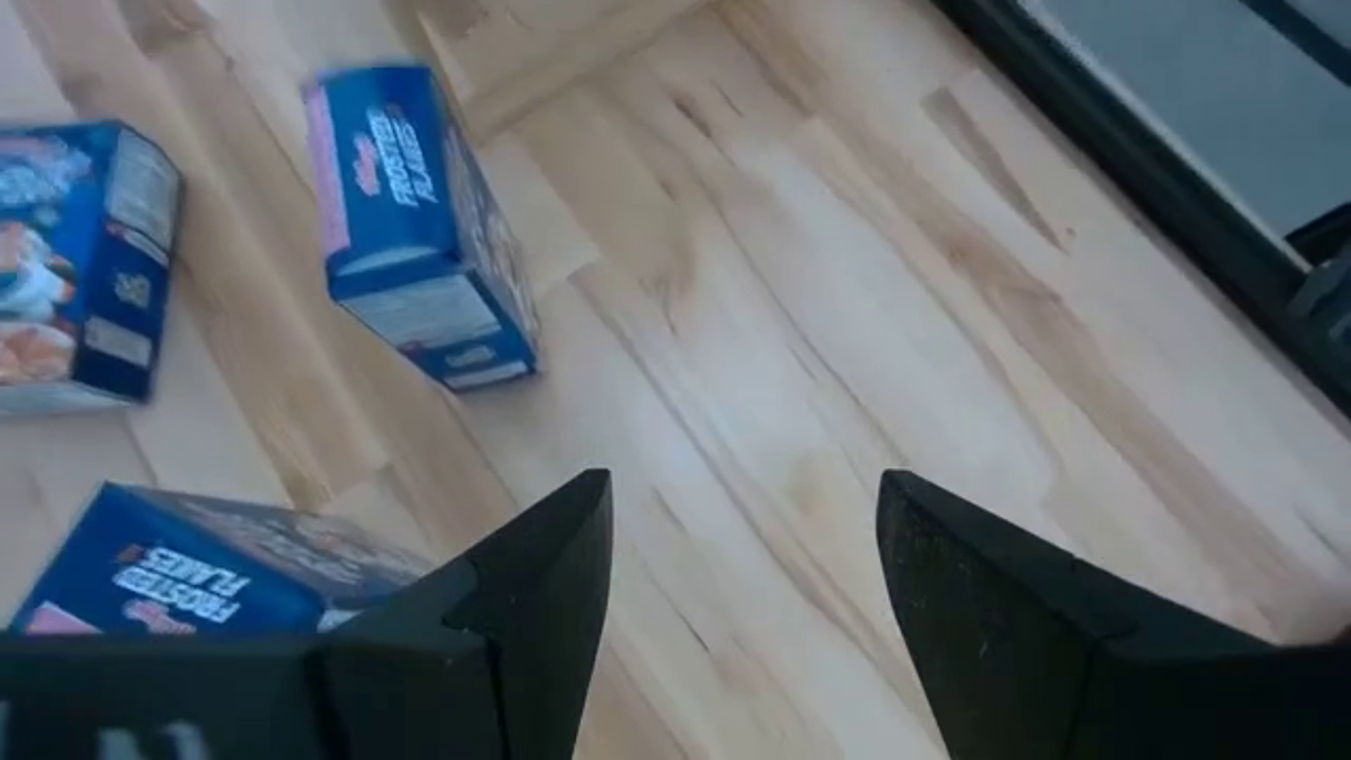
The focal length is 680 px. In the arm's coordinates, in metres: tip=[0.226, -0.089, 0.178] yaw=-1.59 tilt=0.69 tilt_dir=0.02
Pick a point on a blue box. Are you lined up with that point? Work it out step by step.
Blue box: at (176, 562)
Where the gripper would land if lowered straight down: (723, 573)
Offset right in the image ≈ -0.140 m
Offset up in the image ≈ -0.007 m
Image right, in the arm's axes = (cos(yaw), sin(yaw)) = (cos(-1.59), sin(-1.59)) = (-0.019, -1.000)
Image up, in the arm's axes = (-sin(yaw), cos(yaw)) = (1.000, -0.019)
Move = offset right × image right + offset up × image up = -0.140 × (-0.019, -1.000) + (-0.007) × (1.000, -0.019) = (-0.004, 0.140) m
New position = tip + move = (0.226, -0.089) + (-0.004, 0.140) = (0.222, 0.051) m
Length of the move = √((-0.004)² + 0.140²) = 0.140 m
Lined up (within 0.02 m)? 0.140 ≥ 0.02, so no
